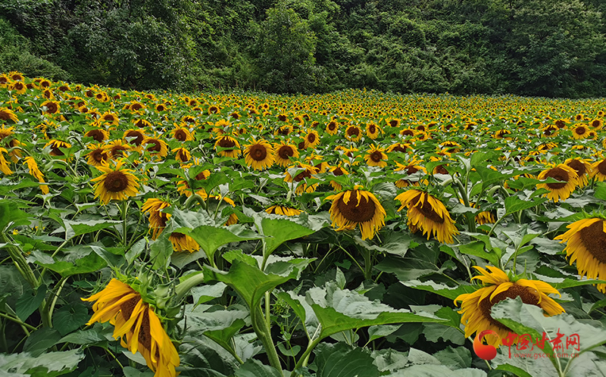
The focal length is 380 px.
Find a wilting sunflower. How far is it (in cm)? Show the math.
Pixel: (496, 295)
Opposite edges: (458, 312), (554, 288)
Span in pixels = sqrt((554 - 458)^2 + (312 - 288)^2) = 99 px
True span: about 22.9 cm
Distance = focal length * true span / span in pixels = 380 * 22.9 / 99 = 87.9 cm
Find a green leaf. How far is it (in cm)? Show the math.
Pixel: (255, 278)
Opposite edges: (204, 281), (310, 261)
Span in pixels = sqrt((310 - 204)^2 + (281 - 261)^2) = 108 px
True span: about 19.9 cm
Distance = focal length * true span / span in pixels = 380 * 19.9 / 108 = 70.0 cm
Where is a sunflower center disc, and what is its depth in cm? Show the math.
Pixel: (504, 295)
Opposite edges: (482, 313), (531, 291)
Span in pixels = sqrt((531 - 482)^2 + (313 - 291)^2) = 54 px
True span: about 12.3 cm
Distance = focal length * true span / span in pixels = 380 * 12.3 / 54 = 86.6 cm
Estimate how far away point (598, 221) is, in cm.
109.1
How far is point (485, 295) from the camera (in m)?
0.885
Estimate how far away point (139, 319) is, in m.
0.684
